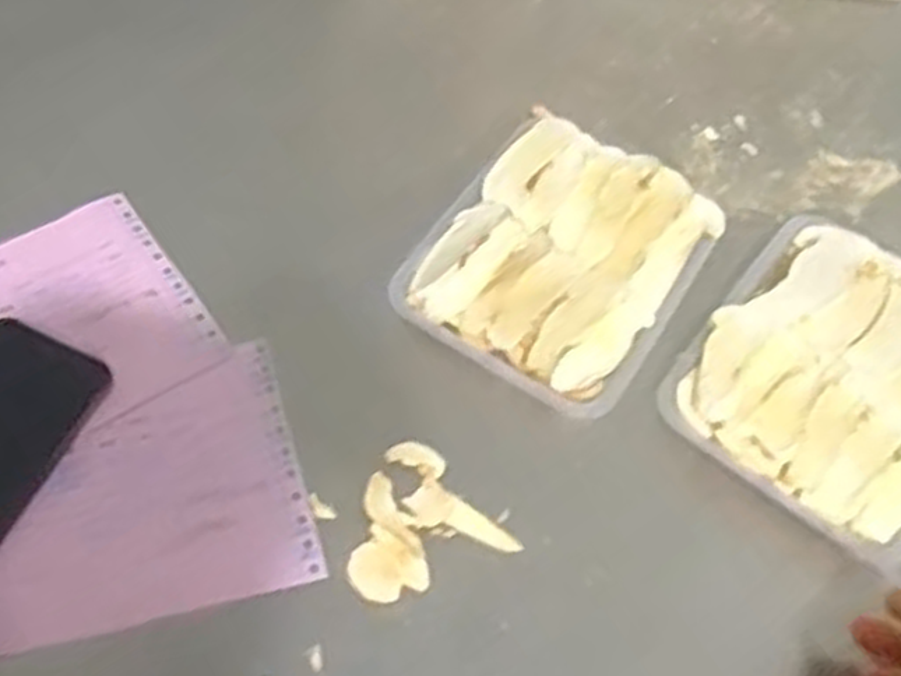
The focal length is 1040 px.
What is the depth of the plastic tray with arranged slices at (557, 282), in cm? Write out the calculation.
Opposite edges: (638, 154), (497, 375)
True span ≈ 15.0 cm
Apparent span = √((638 − 497)² + (375 − 154)²) = 262 px
Depth = focal length × true span / apparent span = 1040 × 15.0 / 262 = 59.5 cm
